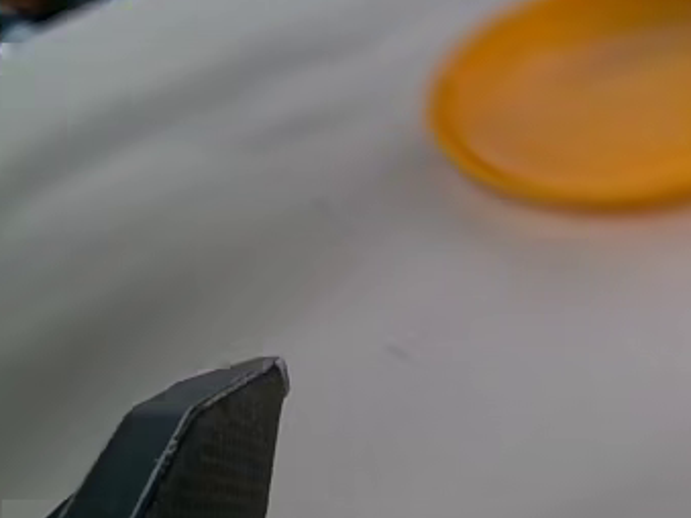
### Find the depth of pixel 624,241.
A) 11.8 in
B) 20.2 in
A)

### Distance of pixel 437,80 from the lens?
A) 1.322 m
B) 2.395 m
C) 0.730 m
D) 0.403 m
D)

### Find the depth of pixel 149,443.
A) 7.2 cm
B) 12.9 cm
A)

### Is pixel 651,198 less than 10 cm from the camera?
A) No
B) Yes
A)

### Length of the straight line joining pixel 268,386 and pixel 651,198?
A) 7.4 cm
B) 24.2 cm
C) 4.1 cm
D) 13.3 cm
B)

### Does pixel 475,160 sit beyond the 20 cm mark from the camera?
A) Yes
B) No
A)

